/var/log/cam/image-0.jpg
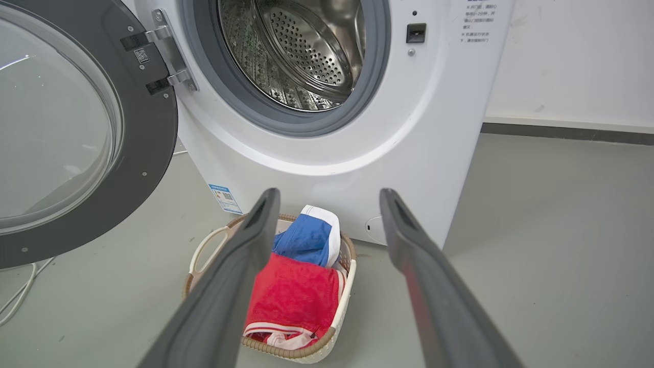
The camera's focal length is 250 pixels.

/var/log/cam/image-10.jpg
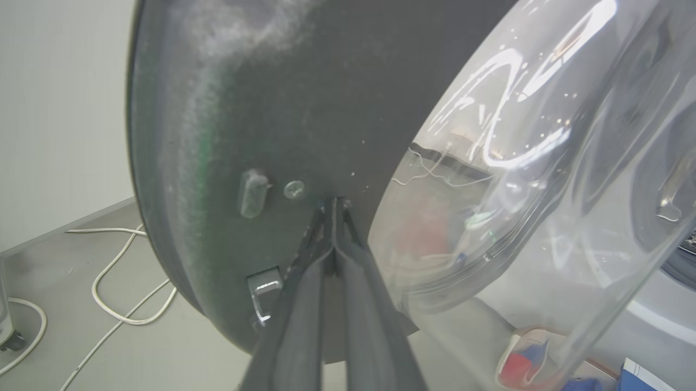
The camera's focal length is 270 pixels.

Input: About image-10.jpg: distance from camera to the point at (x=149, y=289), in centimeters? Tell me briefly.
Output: Estimated at 61 centimetres.
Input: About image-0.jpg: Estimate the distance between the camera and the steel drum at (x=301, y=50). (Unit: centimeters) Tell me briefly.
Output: Estimated at 74 centimetres.
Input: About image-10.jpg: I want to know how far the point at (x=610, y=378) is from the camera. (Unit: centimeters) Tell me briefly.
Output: That's 41 centimetres.
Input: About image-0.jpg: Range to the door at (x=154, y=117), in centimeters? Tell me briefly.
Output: Its depth is about 44 centimetres.
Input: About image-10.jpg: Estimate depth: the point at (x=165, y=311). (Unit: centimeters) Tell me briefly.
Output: 57 centimetres or so.
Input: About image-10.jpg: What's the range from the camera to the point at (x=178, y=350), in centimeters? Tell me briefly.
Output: Somewhere near 52 centimetres.
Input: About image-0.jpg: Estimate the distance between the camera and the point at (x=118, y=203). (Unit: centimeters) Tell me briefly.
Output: 45 centimetres.
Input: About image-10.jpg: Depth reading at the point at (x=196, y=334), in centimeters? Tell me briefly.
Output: About 55 centimetres.
